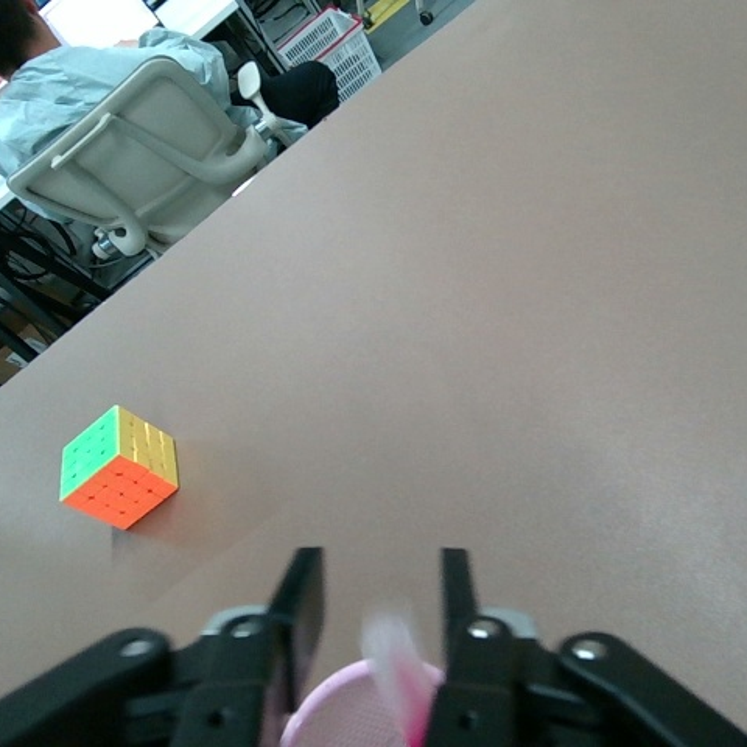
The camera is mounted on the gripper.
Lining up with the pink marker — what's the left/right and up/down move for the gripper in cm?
Needs 0.5 cm right and 3.9 cm down to point at the pink marker.
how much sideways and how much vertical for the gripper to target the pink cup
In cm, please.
Go 0.9 cm left and 6.6 cm down.
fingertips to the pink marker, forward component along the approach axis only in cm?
That'd be 3.5 cm.
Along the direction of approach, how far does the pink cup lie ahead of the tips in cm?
Looks like 5.5 cm.
